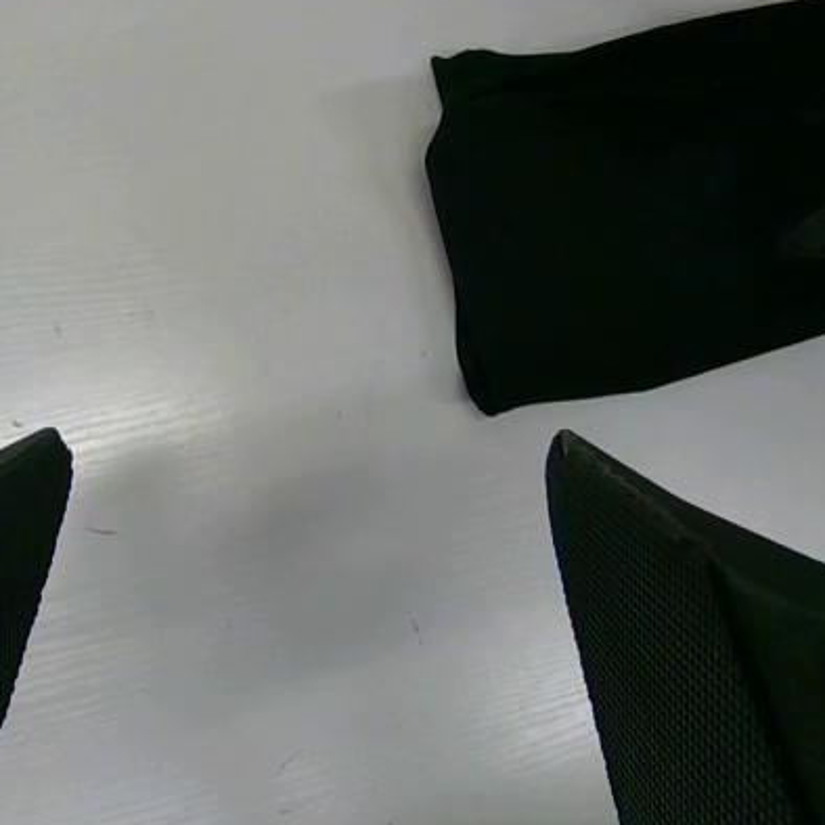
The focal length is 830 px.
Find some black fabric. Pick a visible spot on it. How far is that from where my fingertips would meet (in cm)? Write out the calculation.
Where the fingertips would meet: pixel (301, 443), depth ≈ 14.9 cm
Black fabric: pixel (625, 185), depth ≈ 41.7 cm
Forward = object depth - fingertip depth = 41.7 - 14.9 = 26.8 cm
Right of the fingertips ≈ 15.3 cm
Down from the fingertips ≈ -10.1 cm
Total distance = √(forward² + right² + down²) = √(26.8² + 15.3² + (-10.1)²) = 32.5 cm
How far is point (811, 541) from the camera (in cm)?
42.8
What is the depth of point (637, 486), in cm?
11.3
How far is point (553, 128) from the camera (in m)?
0.411
